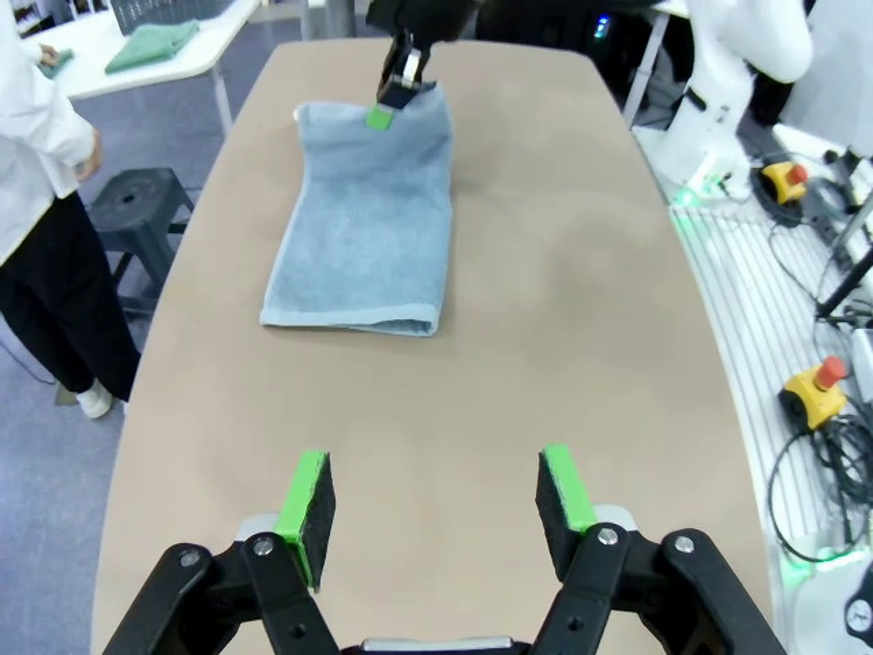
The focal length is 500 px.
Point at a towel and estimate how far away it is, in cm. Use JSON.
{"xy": [362, 262], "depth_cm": 50.4}
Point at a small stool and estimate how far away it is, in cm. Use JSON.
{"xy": [134, 210], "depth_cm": 118.7}
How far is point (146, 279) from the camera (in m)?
1.54
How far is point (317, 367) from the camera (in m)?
0.44
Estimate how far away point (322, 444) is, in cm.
40.1
